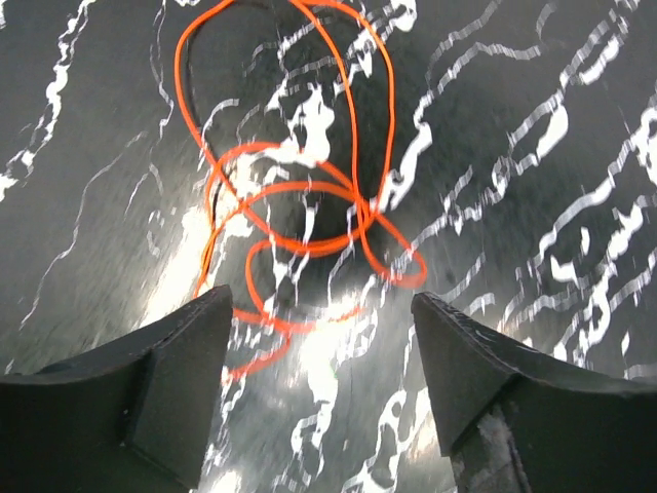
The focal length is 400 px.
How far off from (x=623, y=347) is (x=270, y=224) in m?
0.219

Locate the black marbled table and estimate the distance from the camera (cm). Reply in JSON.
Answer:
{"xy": [534, 154], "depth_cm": 21.3}

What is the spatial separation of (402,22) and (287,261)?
0.137 meters

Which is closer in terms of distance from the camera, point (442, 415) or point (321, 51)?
point (442, 415)

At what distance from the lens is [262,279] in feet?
0.727

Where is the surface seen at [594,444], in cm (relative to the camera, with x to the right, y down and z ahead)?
(3.7, 2.7, 5.5)

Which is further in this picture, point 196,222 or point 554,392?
point 196,222

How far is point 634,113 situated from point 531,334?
0.132 metres

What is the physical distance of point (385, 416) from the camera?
0.238 metres

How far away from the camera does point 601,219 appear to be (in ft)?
0.724

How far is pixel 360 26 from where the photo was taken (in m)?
0.200

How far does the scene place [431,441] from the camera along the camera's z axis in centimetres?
24.2

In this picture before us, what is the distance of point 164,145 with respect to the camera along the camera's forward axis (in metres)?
0.208

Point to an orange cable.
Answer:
[308,205]

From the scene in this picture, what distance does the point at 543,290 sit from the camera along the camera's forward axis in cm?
22.7

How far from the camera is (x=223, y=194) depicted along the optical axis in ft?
0.698

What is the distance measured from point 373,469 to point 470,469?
0.170m

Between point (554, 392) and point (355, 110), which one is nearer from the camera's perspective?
point (554, 392)

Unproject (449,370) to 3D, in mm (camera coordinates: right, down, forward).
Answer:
(34, 34, 112)
